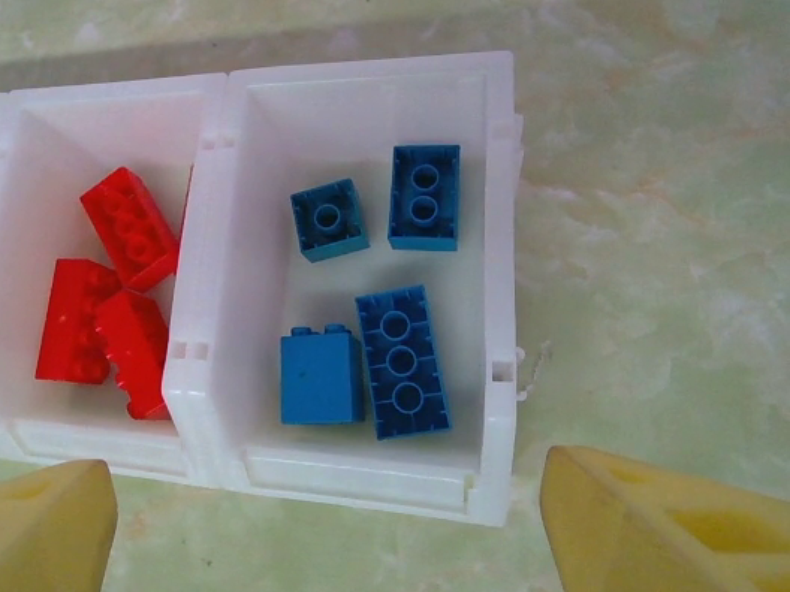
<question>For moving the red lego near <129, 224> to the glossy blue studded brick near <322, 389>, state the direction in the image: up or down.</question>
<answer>down</answer>
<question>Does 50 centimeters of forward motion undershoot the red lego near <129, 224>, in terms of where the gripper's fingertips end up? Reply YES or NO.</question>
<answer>NO</answer>
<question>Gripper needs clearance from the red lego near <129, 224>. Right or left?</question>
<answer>right</answer>
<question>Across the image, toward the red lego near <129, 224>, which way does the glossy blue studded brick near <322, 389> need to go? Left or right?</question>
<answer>left</answer>
